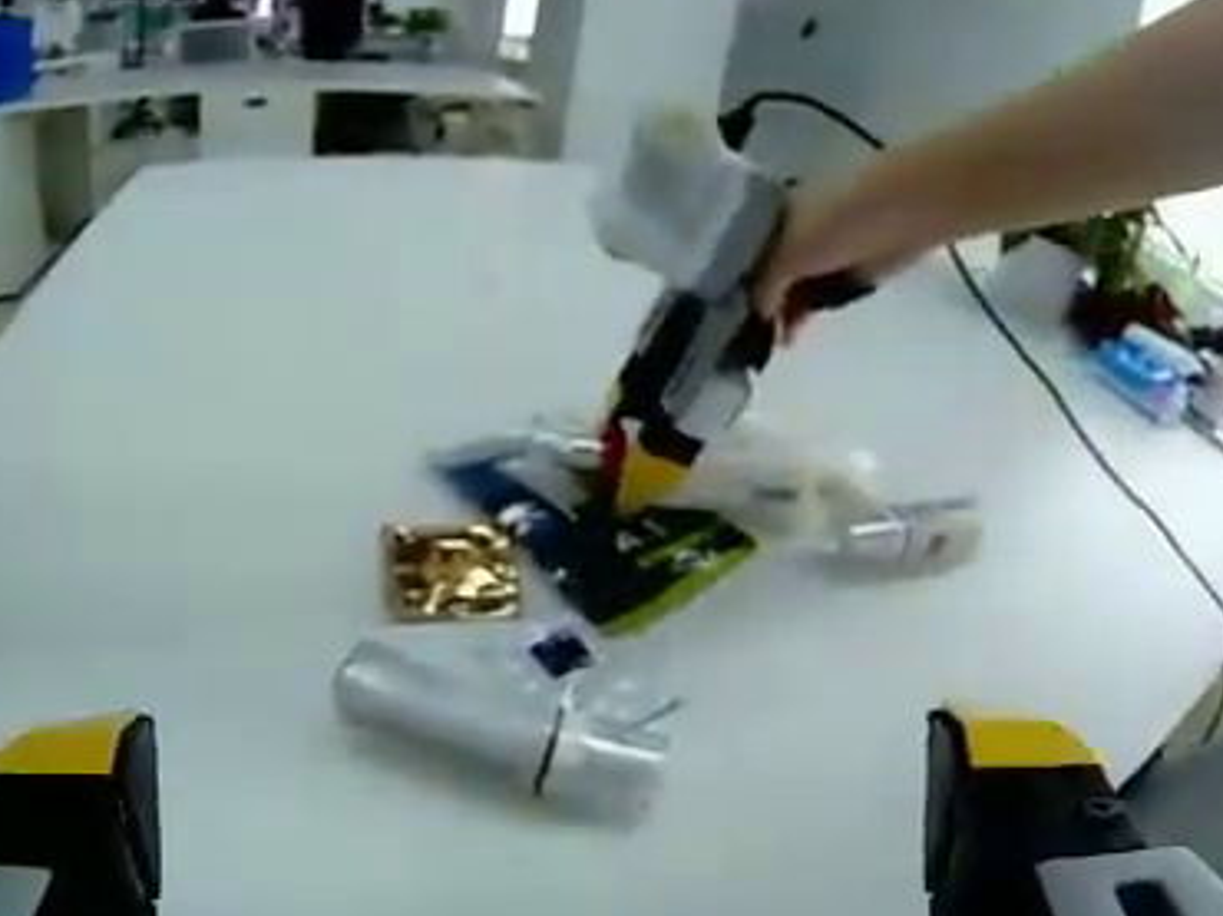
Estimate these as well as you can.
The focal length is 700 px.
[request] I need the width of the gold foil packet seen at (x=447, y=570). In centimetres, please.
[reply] 6.2 centimetres
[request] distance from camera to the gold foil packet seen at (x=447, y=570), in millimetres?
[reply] 323 millimetres
